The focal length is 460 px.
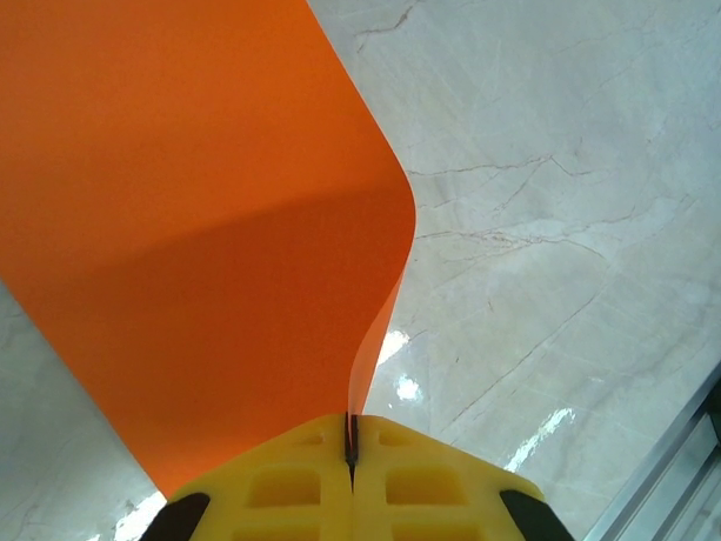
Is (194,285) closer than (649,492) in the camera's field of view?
Yes

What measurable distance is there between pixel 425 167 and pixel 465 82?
41 millimetres

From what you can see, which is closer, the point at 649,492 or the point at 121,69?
the point at 121,69

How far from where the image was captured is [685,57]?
263 millimetres

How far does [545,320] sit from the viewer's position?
0.204 meters

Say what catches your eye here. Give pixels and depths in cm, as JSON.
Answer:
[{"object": "paper plane", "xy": [191, 219], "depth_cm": 13.0}]

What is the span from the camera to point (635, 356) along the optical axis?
0.776 feet

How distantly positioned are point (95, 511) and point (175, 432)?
0.088 feet

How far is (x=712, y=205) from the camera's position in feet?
0.906

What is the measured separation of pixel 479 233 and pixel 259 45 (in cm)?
10.6

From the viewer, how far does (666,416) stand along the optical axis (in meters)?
0.250

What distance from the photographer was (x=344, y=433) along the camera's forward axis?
81 millimetres

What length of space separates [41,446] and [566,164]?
0.221m

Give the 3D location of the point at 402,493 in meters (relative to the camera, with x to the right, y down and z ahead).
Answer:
(0.007, 0.035, 0.073)

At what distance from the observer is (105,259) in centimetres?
11.9

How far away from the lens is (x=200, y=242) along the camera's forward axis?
13.1cm

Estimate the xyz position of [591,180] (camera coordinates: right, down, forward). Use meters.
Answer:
(0.109, -0.043, 0.220)

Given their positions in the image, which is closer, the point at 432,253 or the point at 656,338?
the point at 432,253
